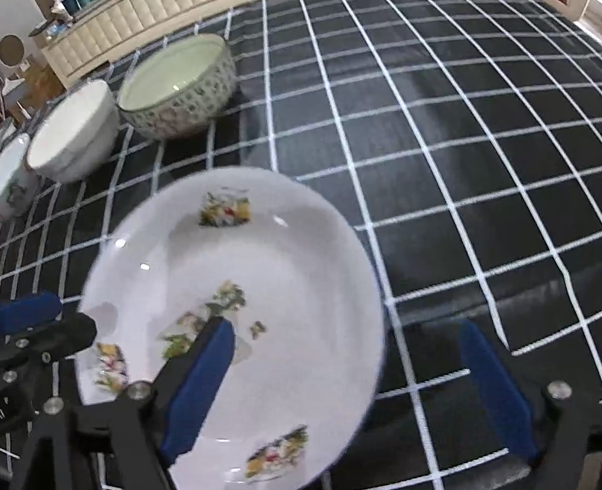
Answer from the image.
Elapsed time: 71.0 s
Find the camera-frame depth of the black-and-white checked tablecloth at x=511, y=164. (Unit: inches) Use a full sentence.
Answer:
The black-and-white checked tablecloth at x=511, y=164 has a depth from the camera of 7.3 in.
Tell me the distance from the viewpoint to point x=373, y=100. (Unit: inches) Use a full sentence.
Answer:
Judging by eye, point x=373, y=100 is 9.4 in from the camera.
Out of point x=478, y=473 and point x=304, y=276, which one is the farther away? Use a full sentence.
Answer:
When point x=478, y=473 and point x=304, y=276 are compared by camera distance, the farther is point x=304, y=276.
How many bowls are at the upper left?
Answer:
Three
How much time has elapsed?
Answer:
71.0 s
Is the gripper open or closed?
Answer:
Open
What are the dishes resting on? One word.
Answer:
Tablecloth
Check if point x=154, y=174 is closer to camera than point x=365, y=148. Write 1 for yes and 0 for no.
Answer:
0
